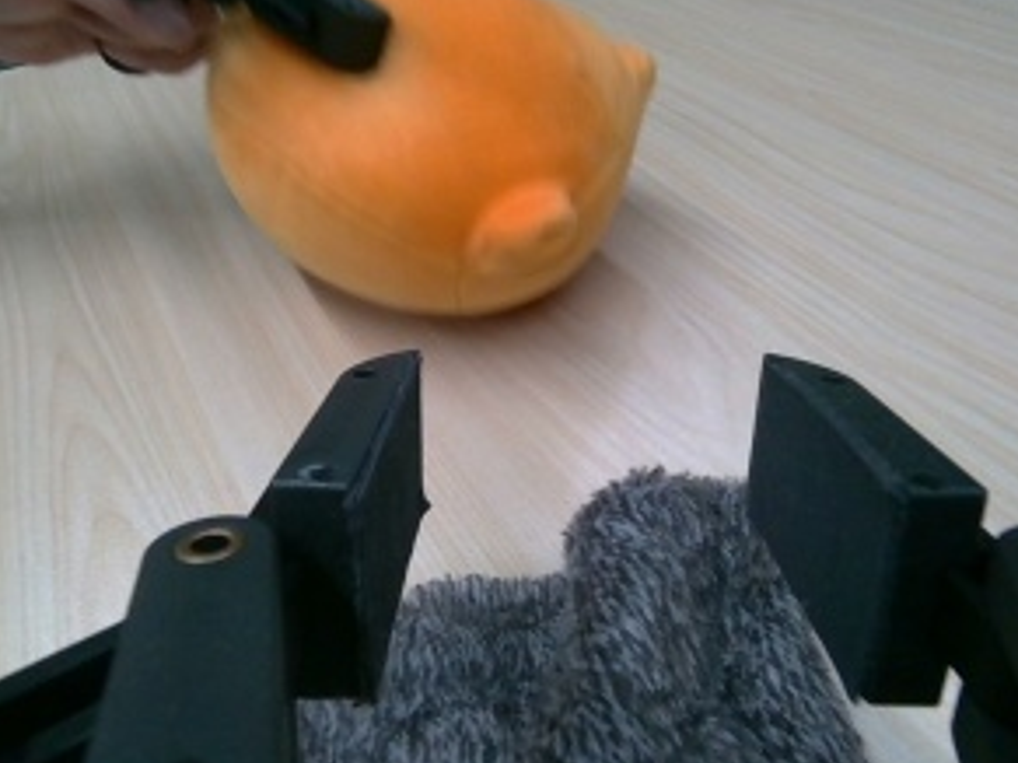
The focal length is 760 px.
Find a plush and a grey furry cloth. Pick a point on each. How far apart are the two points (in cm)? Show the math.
Plush: pixel (425, 173), depth ≈ 21.0 cm
Grey furry cloth: pixel (631, 663), depth ≈ 12.9 cm
Difference across the image ≈ 11.2 cm
Depth difference = 21.0 - 12.9 = 8.1 cm
Distance = √(difference across the image² + depth difference²) = √(11.2² + 8.1²) = 13.8 cm
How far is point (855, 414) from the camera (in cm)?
8.5
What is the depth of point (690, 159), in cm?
33.7
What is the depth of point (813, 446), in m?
0.088
